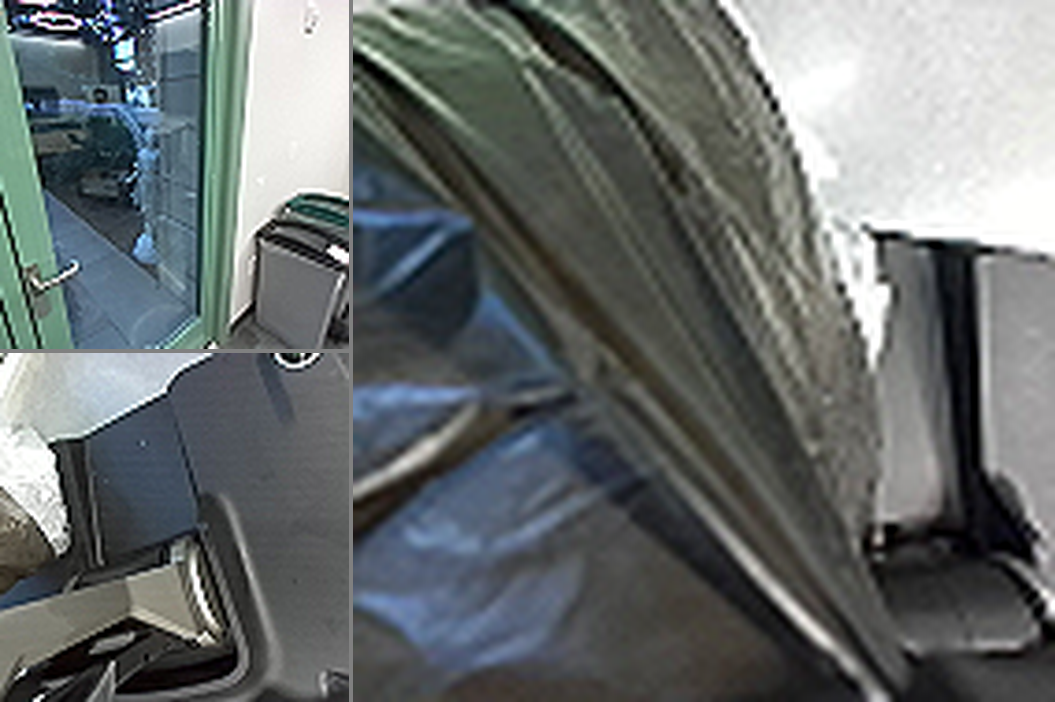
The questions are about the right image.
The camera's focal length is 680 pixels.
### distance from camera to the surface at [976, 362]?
54.2 centimeters

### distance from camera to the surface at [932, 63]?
87.0 centimeters

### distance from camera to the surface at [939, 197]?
88.6 centimeters

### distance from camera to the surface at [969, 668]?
9.6 centimeters

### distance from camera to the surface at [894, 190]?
88.0 centimeters

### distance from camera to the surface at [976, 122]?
88.7 centimeters

